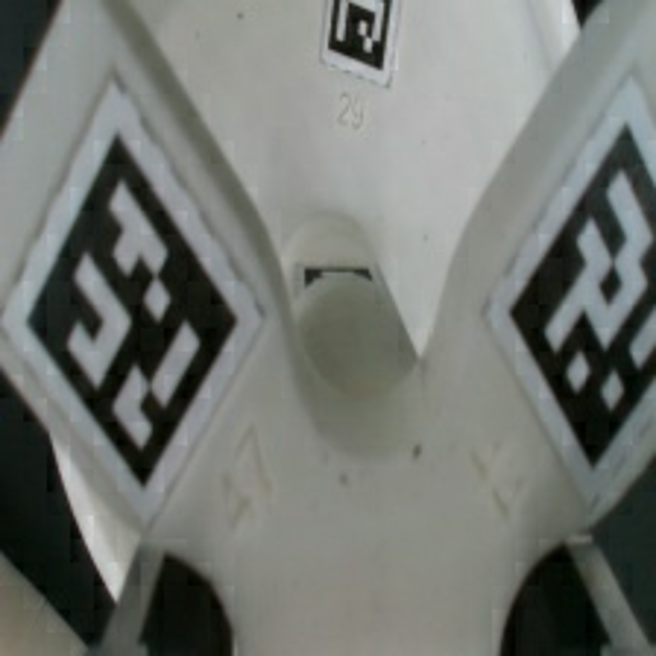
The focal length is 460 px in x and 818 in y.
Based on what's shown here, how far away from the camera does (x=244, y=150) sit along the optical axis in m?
0.165

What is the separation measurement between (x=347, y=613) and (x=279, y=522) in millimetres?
15

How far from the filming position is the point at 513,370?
0.212 feet

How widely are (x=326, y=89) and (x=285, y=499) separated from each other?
11.3cm

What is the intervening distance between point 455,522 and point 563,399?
19mm

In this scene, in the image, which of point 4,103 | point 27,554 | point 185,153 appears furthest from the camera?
point 27,554

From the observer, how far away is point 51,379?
6.1 cm

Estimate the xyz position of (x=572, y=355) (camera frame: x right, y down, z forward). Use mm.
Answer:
(33, 3, 64)

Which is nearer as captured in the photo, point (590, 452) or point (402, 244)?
point (590, 452)

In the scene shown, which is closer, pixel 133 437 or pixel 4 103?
pixel 133 437

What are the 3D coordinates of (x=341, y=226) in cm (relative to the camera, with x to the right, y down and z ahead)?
(0.3, -2.0, 16.9)

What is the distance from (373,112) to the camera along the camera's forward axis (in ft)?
0.547

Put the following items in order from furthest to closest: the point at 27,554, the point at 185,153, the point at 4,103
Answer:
the point at 27,554 > the point at 4,103 > the point at 185,153

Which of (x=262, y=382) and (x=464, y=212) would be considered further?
(x=464, y=212)

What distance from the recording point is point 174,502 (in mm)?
68

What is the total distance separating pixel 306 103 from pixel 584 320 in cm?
11.8

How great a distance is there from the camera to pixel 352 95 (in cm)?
16.5

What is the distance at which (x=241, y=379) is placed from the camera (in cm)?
6.4

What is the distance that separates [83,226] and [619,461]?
0.076 metres

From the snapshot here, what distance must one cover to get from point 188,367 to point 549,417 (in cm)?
5.1

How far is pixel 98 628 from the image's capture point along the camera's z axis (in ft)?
0.643

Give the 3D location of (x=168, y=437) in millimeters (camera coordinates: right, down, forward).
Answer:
(-23, 9, 65)

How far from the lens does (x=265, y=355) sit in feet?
0.209
